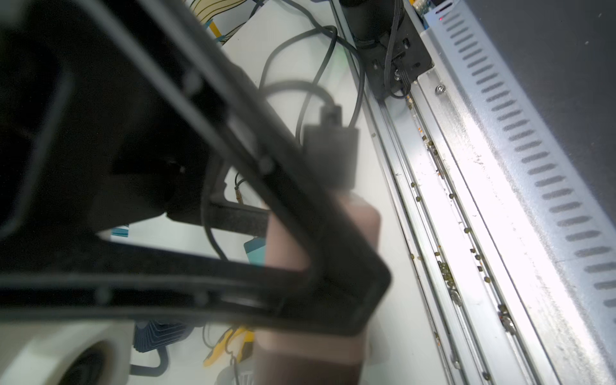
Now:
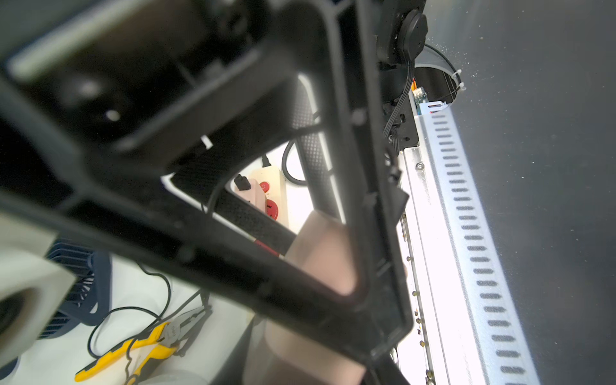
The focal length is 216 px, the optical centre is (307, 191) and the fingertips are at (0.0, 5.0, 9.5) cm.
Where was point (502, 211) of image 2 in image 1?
[561, 100]
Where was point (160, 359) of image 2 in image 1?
[252, 341]
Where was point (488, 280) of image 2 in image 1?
[559, 189]
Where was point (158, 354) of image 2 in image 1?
[249, 338]
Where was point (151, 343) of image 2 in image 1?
[243, 331]
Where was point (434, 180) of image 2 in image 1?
[461, 97]
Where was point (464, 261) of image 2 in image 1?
[520, 177]
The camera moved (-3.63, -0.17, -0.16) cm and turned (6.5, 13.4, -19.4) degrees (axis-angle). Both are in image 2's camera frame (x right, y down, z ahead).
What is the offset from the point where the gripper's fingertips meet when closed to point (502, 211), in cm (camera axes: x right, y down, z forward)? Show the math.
Match in image 1: (561, 100)
Lens distortion: small
With the camera's turn undone = (561, 100) rotated by (-6.5, -13.4, 19.4) degrees = (471, 204)
Shift in x = 471 - 502 = -31 px
Pixels from centre = 471 - 307 = 164 px
Depth = (focal length × move right - pixels from centre × move ahead) / shift = (216 × (-3.63) - 164 × (-0.16)) / (-31) = (-784.08 - (-26.24)) / (-31) = -757.84 / (-31) = 24.4 cm
Right of the camera ≈ 22.1 cm
Down from the camera ≈ 2.1 cm
Offset = (right, down, depth) - fingertips = (22.1, 2.1, 24.4) - (0.0, 5.0, 9.5) = (22.1, -2.9, 14.9) cm
If I closed now, would that point be between the fingertips? no
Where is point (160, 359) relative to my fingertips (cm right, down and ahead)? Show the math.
Match in image 1: (252, 341)
Lens distortion: small, but non-square pixels can throw off triangulation
Depth by eye ≈ 24.3 cm
Right of the camera ≈ -16.6 cm
Down from the camera ≈ 17.8 cm
Offset = (right, down, depth) - fingertips = (-16.6, 17.8, 24.3) - (0.0, 5.0, 9.5) = (-16.6, 12.8, 14.8) cm
If I closed now, would that point be between the fingertips? no
